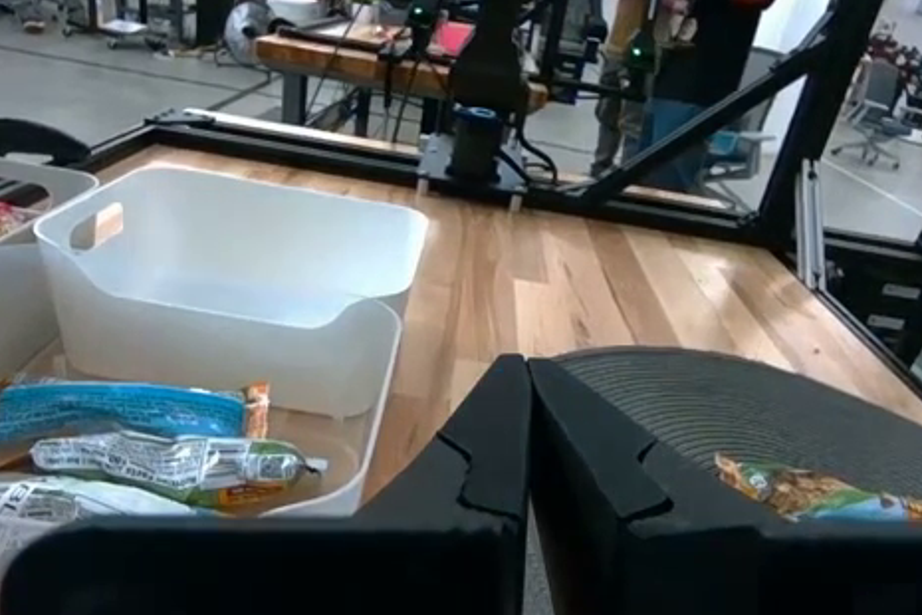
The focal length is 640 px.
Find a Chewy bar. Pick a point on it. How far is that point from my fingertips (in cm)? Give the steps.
Where the fingertips would meet: pixel (536, 392), depth ≈ 11.0 cm
Chewy bar: pixel (215, 473), depth ≈ 26.2 cm
Forward = object depth − fingertip depth = 26.2 − 11.0 = 15.2 cm
Right of the fingertips ≈ -11.8 cm
Down from the fingertips ≈ 6.0 cm
Straight-line distance = √(forward² + right² + down²) = √(15.2² + (-11.8)² + 6.0²) = 20.2 cm
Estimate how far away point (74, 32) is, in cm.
422.2
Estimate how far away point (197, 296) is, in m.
0.436
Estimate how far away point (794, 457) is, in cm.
39.5
